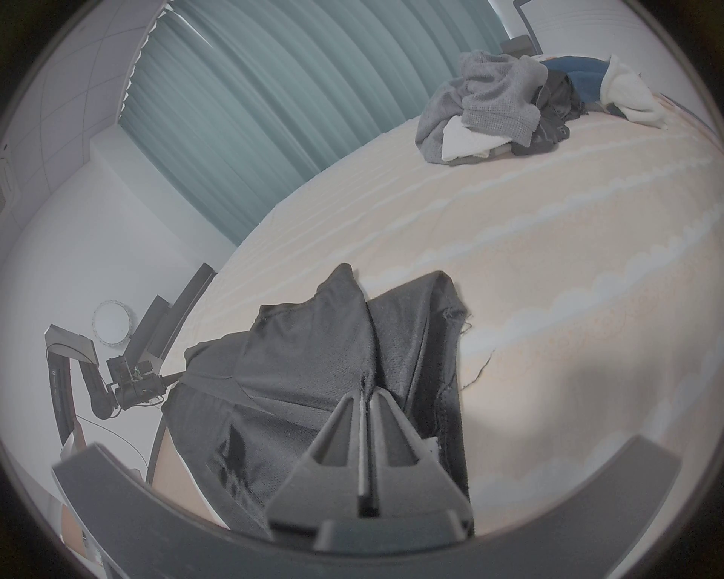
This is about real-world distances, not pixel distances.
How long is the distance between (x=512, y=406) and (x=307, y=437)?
0.403 feet

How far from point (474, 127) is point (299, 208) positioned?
1.962 feet

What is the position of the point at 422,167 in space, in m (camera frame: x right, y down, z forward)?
(0.102, -0.206, 0.288)

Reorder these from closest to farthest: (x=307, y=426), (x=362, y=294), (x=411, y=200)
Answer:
(x=307, y=426) < (x=362, y=294) < (x=411, y=200)

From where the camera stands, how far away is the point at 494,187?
163mm

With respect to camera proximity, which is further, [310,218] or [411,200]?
[310,218]

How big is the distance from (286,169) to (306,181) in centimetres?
20.5

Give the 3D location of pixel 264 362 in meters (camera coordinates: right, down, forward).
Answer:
(-0.095, 0.072, 0.173)

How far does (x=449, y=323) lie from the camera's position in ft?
0.35

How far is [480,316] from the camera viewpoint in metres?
0.11

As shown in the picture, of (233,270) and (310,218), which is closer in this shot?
(310,218)

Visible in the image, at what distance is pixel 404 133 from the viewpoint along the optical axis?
0.60 meters

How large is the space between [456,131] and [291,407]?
36.5cm

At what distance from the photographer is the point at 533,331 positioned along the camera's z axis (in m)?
0.08

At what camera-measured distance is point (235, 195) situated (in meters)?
1.68

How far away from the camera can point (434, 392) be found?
0.285 feet

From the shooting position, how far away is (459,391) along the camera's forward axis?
3.49 inches

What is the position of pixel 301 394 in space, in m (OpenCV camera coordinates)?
(-0.042, 0.074, 0.124)

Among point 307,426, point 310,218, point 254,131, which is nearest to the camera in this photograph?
point 307,426

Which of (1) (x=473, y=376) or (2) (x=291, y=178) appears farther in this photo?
(2) (x=291, y=178)

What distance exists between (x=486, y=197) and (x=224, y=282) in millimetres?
848

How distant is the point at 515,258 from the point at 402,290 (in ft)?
0.27

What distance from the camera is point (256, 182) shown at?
5.082 feet
